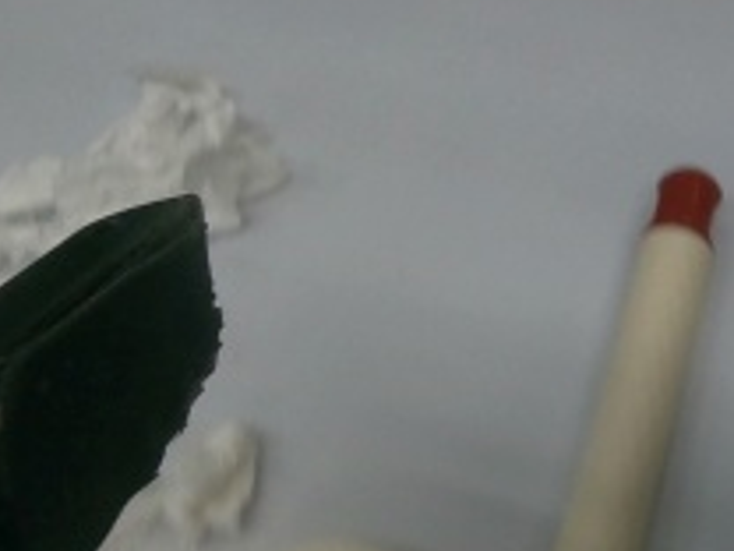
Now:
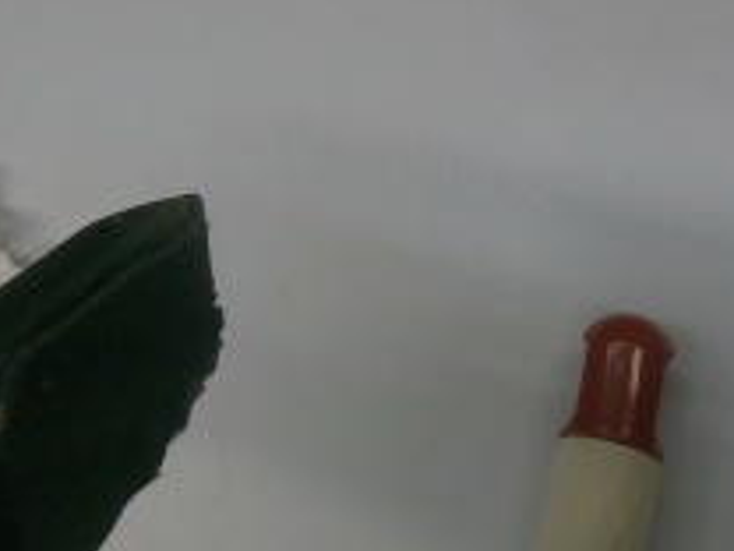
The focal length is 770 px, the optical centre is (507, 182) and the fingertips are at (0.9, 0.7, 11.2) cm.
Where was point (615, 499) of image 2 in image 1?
[675, 290]
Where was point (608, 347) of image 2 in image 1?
[675, 179]
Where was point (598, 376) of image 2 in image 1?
[669, 191]
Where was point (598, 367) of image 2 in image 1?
[668, 188]
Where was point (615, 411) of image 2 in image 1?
[683, 204]
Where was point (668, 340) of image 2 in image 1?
[720, 189]
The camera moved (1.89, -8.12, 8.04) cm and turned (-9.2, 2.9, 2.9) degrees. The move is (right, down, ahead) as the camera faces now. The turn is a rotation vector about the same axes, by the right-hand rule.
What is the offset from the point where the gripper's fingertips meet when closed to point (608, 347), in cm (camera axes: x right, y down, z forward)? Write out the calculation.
Same point in image 1: (675, 179)
Lens distortion: small
Without the rotation = (675, 179) rotated by (9.2, -2.9, -2.9) degrees = (633, 47)
Shift in y = 47 − 347 = -300 px
Pixels from centre = 47 − 182 = -135 px
Depth = (focal length × move down − pixels from centre × move ahead) / shift = (770 × (-8.12) − (-135) × 8.04) / (-300) = (-6252.4 − (-1085.4)) / (-300) = -5167 / (-300) = 17.2 cm
Right of the camera = (x − centre x) × depth / focal length = (608 − 507) × 17.2 / 770 = 2.3 cm
Down from the camera = (y − centre y) × depth / focal length = (347 − 182) × 17.2 / 770 = 3.7 cm
Offset = (right, down, depth) − fingertips = (2.3, 3.7, 17.2) − (0.9, 0.7, 11.2) = (1.4, 3.0, 6.0) cm
Is that point where the fingertips would close? no
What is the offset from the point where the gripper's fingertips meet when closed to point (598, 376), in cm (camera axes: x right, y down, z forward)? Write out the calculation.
Same point in image 1: (669, 191)
Lens distortion: small
Without the rotation = (669, 191) rotated by (9.2, -2.9, -2.9) degrees = (627, 60)
Shift in y = 60 − 376 = -316 px
Pixels from centre = 60 − 182 = -122 px
Depth = (focal length × move down − pixels from centre × move ahead) / shift = (770 × (-8.12) − (-122) × 8.04) / (-316) = (-6252.4 − (-980.88)) / (-316) = -5271.52 / (-316) = 16.7 cm
Right of the camera = (x − centre x) × depth / focal length = (598 − 507) × 16.7 / 770 = 2.0 cm
Down from the camera = (y − centre y) × depth / focal length = (376 − 182) × 16.7 / 770 = 4.2 cm
Offset = (right, down, depth) − fingertips = (2.0, 4.2, 16.7) − (0.9, 0.7, 11.2) = (1.1, 3.5, 5.5) cm
Is that point where the fingertips would close? no
